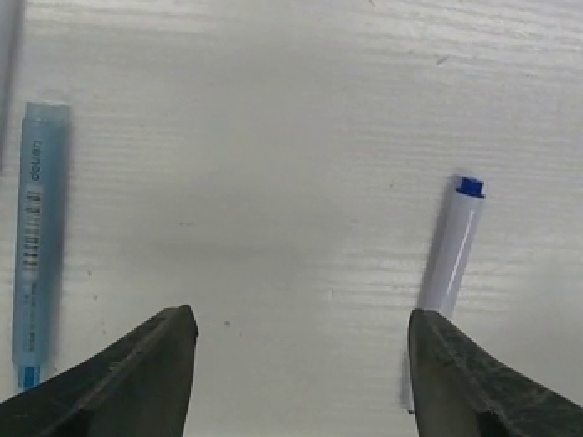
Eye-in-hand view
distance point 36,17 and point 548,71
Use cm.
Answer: Roughly 15.5cm.
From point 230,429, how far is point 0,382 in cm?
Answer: Roughly 7.7cm.
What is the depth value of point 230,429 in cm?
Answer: Roughly 22.7cm.
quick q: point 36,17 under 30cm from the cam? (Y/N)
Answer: Y.
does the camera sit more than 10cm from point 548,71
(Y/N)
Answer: Y.
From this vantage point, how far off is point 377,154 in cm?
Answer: Roughly 20.9cm.
